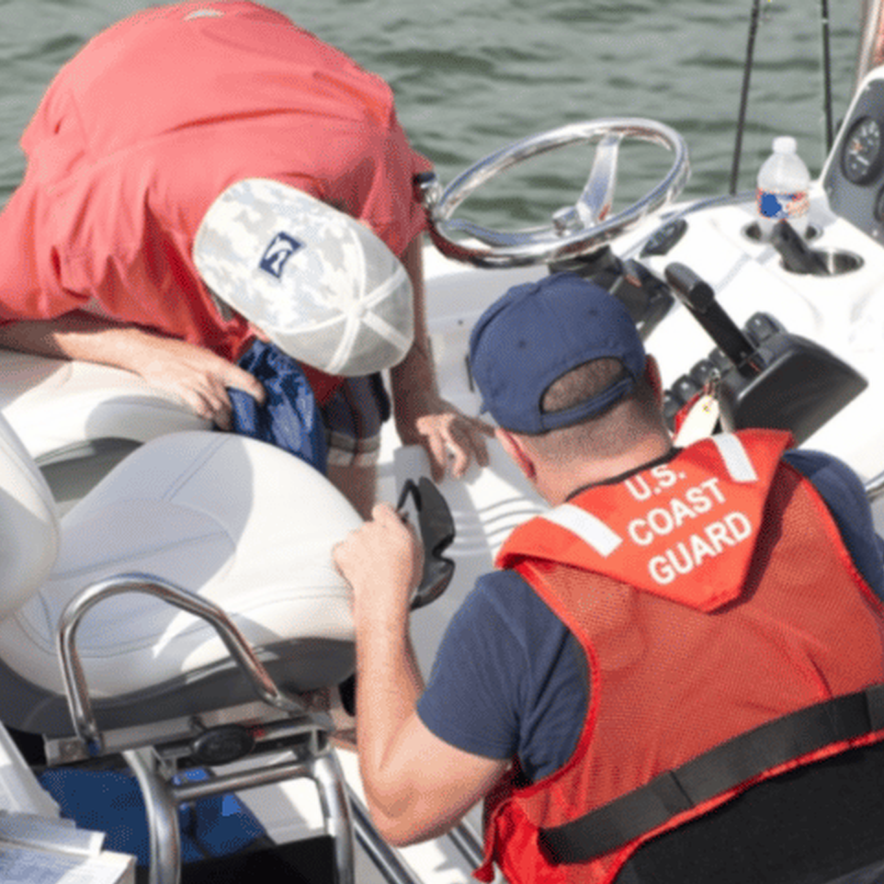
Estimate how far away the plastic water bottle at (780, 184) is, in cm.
326.0
